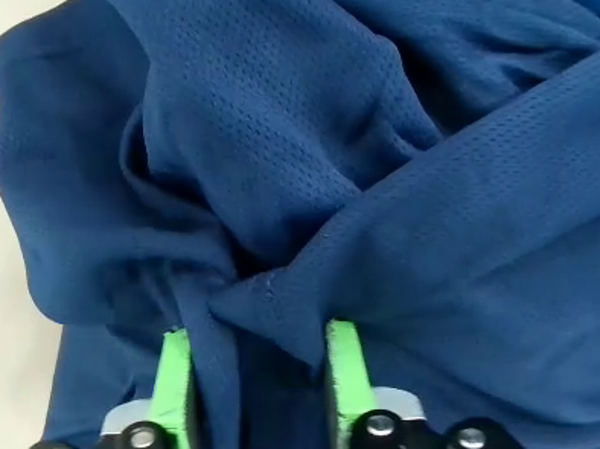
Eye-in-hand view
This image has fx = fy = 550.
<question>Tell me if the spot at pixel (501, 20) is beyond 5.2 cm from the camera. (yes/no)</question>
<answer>Yes.</answer>
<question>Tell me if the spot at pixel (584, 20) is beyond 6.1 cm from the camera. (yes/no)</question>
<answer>Yes.</answer>
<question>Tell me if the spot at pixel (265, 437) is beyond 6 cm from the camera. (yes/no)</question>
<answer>Yes.</answer>
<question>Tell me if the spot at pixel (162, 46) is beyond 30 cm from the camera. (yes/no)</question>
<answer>No.</answer>
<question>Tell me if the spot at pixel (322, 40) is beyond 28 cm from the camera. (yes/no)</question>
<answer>No.</answer>
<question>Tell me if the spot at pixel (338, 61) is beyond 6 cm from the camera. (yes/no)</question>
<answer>Yes.</answer>
